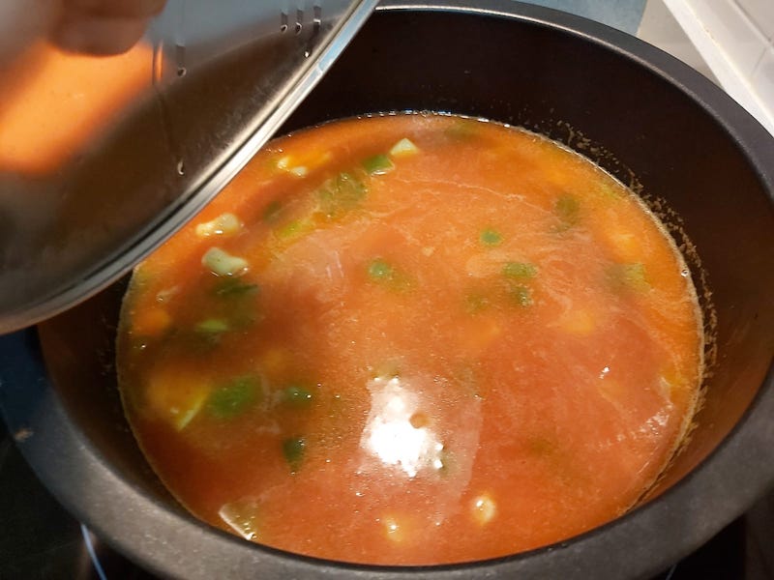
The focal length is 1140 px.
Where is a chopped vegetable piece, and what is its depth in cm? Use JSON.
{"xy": [176, 394], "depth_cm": 44.9}
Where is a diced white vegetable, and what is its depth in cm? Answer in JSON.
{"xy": [220, 226], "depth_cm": 50.8}
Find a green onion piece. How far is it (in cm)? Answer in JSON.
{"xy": [234, 397], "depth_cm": 44.3}
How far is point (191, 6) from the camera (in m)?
0.32
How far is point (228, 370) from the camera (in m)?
0.45
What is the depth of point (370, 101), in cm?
55.8
